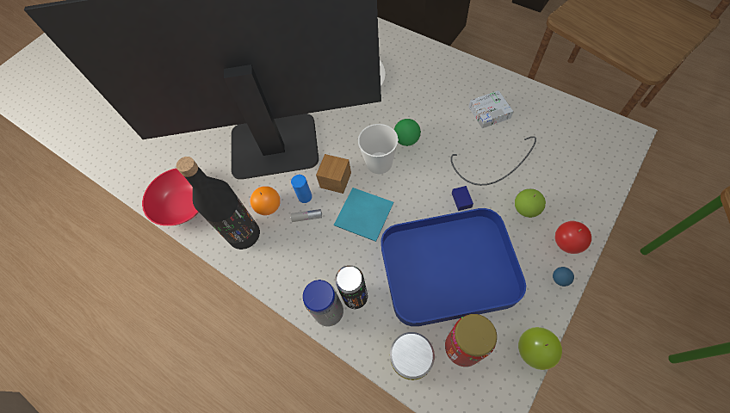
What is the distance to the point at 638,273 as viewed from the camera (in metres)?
1.516

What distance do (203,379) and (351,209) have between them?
93.5 centimetres

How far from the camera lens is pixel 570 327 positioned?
57.00 inches

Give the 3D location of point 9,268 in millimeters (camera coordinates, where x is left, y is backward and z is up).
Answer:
(1449, -1692, -254)

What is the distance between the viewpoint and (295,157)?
1037 mm

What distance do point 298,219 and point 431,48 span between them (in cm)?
63.6

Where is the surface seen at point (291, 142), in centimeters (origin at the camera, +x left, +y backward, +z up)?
(18.8, -105.9, 16.3)

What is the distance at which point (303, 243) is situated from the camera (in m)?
0.942

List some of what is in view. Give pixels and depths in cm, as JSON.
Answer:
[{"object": "block", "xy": [334, 173], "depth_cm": 95.0}, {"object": "cylinder", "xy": [301, 188], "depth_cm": 92.8}, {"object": "box", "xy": [491, 109], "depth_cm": 104.1}, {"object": "bottle", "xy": [219, 206], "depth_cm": 77.7}]

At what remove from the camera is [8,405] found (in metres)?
1.351

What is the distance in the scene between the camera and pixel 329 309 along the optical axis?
75.3cm

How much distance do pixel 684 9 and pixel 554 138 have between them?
95.2cm

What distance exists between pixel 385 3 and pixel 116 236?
146.9cm

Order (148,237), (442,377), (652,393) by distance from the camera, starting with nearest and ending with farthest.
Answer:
(442,377)
(652,393)
(148,237)

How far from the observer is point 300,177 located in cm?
93.0

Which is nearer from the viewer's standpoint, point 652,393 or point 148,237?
point 652,393

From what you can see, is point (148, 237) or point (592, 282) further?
point (148, 237)

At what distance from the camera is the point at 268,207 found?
936 mm
